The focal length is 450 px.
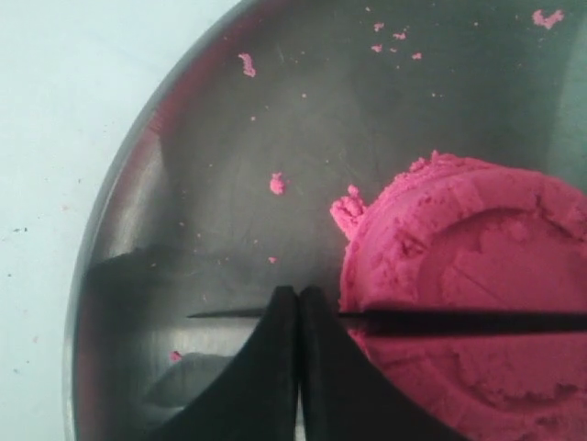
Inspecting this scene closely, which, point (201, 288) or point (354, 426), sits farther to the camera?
point (201, 288)

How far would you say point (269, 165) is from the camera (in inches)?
5.24

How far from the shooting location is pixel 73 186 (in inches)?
6.01

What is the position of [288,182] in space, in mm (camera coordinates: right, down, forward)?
(-1, -5, 131)

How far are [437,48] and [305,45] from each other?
0.127ft

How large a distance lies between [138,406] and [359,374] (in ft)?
0.248

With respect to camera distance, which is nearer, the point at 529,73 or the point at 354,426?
the point at 354,426

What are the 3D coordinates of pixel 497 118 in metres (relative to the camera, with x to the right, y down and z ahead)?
(0.058, -0.023, 0.129)

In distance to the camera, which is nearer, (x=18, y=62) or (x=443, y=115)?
(x=443, y=115)

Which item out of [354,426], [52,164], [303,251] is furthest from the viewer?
[52,164]

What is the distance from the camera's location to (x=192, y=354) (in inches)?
4.91

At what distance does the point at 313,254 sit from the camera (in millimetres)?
127

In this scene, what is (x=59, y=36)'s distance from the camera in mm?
168

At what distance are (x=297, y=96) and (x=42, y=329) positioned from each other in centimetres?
10.7

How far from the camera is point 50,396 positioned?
0.450ft

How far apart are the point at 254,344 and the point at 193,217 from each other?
0.056m

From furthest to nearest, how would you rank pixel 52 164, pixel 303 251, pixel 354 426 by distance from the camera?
1. pixel 52 164
2. pixel 303 251
3. pixel 354 426

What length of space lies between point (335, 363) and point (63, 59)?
148 millimetres

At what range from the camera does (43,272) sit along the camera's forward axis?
0.481 ft

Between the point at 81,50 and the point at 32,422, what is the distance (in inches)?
4.92

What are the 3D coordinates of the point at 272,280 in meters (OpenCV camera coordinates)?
(-0.006, 0.023, 0.127)

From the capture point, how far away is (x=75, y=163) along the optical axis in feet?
0.508

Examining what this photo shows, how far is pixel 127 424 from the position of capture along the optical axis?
0.403 feet
